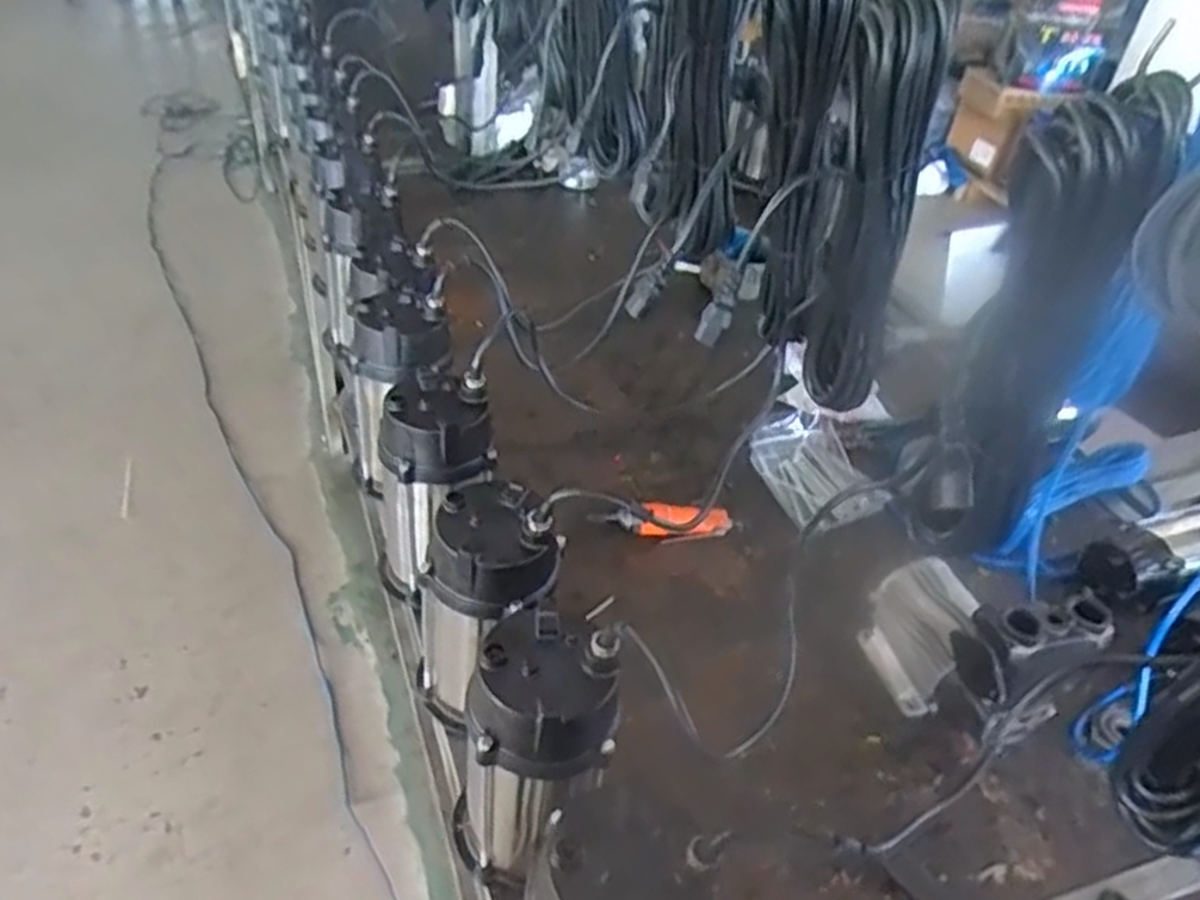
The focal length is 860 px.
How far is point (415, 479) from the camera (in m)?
0.899
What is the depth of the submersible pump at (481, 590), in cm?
84.3
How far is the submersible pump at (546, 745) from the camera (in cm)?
71.4
